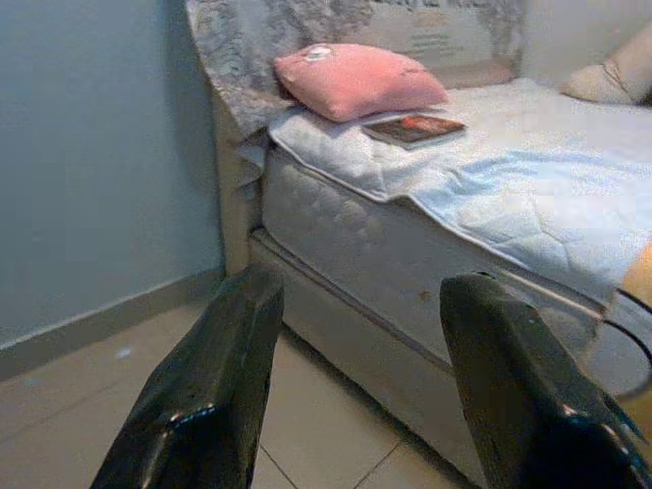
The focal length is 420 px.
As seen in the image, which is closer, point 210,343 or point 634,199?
point 210,343

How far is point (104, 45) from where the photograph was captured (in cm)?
85.1

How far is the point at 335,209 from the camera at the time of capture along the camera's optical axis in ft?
2.853

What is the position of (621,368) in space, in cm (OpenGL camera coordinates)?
(38.4, -16.4, -54.9)

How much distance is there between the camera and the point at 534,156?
794 mm

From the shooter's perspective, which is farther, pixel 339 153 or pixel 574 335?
pixel 339 153

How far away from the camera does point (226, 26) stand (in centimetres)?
88.3

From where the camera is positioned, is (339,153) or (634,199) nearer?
(634,199)

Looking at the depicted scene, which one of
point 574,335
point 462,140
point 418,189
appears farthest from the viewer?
point 462,140

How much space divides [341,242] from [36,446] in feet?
2.513

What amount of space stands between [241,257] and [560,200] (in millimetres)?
837

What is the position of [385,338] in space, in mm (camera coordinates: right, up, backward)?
(112, -196, -865)

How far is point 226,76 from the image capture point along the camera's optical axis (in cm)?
90.1

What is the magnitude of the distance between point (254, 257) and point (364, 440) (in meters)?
0.555

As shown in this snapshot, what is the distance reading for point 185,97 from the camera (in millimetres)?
1006

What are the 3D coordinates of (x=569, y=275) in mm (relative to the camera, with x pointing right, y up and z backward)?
(334, -44, -583)

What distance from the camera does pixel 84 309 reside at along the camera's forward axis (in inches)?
41.67

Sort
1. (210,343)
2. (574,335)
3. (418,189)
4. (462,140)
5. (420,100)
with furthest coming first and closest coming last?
(420,100) > (462,140) > (418,189) > (574,335) > (210,343)

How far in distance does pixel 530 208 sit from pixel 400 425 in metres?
0.560

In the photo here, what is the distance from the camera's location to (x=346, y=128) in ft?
3.004

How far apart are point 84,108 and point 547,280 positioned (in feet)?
3.103

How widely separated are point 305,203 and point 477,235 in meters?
0.414

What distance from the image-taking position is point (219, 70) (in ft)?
2.917
